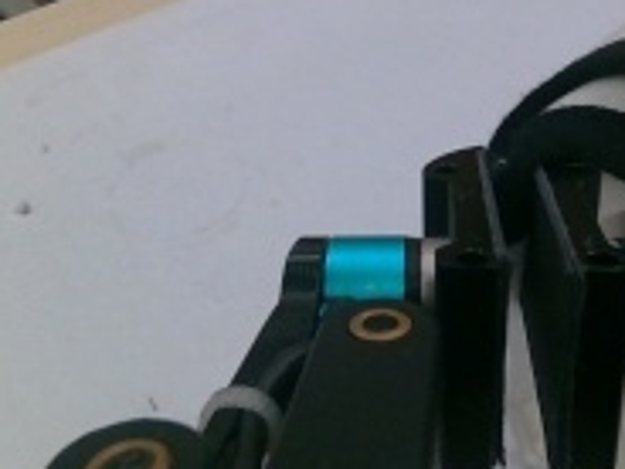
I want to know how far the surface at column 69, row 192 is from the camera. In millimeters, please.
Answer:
It's roughly 286 mm from the lens.
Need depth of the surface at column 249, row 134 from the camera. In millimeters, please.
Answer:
Somewhere near 297 mm.
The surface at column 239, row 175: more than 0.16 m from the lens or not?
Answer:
yep
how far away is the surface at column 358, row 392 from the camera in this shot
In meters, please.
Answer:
Roughly 0.064 m.
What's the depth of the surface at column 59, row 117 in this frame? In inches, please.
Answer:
Somewhere near 12.5 in.
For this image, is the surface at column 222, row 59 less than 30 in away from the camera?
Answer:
yep
